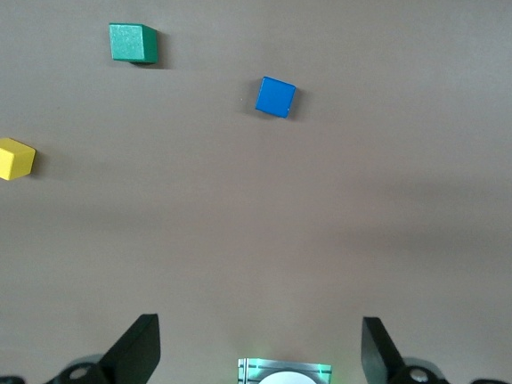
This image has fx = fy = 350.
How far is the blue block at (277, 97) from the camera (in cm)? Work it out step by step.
Actual span ≈ 5.0 cm
Edge pixels: (259, 92), (291, 102)
Span in the image = √((291 − 259)² + (102 − 92)²) = 34 px
Distance = focal length × actual span ÷ span in the image = 350 × 5.0 ÷ 34 = 51.5 cm
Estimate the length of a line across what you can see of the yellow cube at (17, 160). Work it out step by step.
Actual span ≈ 5.9 cm
Edge pixels: (17, 142), (17, 176)
Span in the image = 176 − 142 = 34 px
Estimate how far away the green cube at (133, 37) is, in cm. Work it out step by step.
Actual span ≈ 5.0 cm
Edge pixels: (133, 24), (133, 61)
Span in the image = 61 − 24 = 37 px
Distance = focal length × actual span ÷ span in the image = 350 × 5.0 ÷ 37 = 47.3 cm
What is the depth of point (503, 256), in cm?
63.2
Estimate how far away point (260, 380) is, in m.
0.73
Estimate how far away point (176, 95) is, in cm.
55.9
